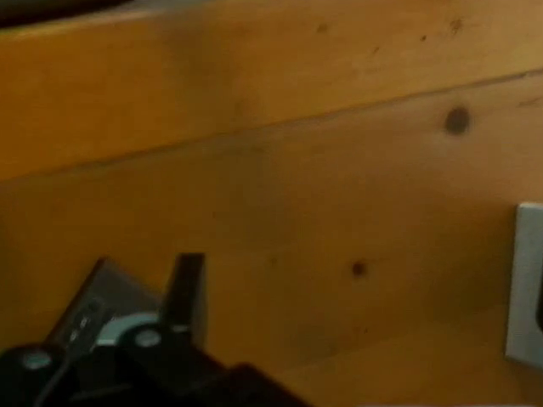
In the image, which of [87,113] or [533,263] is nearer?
[87,113]

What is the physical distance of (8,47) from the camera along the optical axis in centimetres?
36.6

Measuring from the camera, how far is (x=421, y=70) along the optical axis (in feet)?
1.402

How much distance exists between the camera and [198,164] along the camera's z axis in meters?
0.395

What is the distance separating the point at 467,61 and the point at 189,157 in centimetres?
20.6

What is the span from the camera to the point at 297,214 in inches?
16.24

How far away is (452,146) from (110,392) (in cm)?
36.8

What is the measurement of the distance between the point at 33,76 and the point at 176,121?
0.088 m

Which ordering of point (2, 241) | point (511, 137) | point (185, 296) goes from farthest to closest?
point (511, 137) → point (2, 241) → point (185, 296)

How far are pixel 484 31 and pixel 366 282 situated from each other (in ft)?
0.636

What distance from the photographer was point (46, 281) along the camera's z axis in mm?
377

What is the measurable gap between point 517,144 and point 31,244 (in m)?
0.336

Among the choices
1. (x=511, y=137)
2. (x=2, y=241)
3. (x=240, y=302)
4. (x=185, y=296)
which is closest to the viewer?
(x=185, y=296)

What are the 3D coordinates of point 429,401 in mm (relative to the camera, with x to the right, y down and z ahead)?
(111, 139, 443)

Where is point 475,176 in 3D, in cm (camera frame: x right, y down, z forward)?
(14.4, -1.9, 44.2)

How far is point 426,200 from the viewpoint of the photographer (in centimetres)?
43.4

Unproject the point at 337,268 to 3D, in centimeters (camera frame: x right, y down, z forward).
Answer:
(4.5, 4.4, 42.1)

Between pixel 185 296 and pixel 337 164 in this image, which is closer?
pixel 185 296

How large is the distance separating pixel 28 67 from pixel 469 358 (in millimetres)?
353

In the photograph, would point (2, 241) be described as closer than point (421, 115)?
Yes

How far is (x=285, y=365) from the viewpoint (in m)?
0.416

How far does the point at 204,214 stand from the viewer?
0.398 metres

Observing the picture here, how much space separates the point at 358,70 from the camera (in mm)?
417
